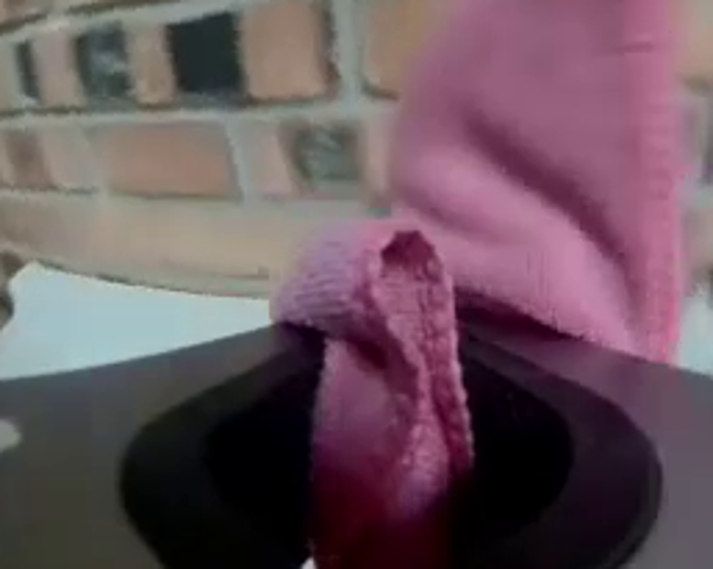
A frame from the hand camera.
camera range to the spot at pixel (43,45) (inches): 8.0
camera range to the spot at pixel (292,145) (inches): 8.2
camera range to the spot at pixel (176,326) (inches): 11.7
